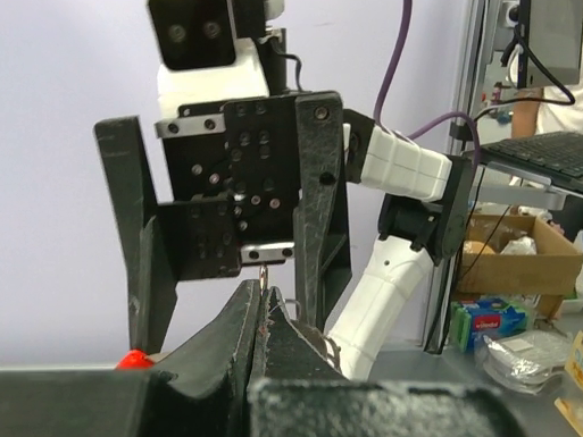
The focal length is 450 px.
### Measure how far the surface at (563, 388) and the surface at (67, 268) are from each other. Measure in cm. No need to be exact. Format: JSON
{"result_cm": 84}

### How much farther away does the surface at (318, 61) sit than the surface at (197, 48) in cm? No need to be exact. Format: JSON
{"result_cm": 46}

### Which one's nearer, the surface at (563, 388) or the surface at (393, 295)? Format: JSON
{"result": "surface at (393, 295)"}

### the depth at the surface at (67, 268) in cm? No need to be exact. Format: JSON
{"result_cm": 75}

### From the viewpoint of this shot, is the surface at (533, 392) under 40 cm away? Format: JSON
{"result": false}

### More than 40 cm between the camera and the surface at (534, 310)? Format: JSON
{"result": true}

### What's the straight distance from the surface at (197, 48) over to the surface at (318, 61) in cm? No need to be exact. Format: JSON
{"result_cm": 49}

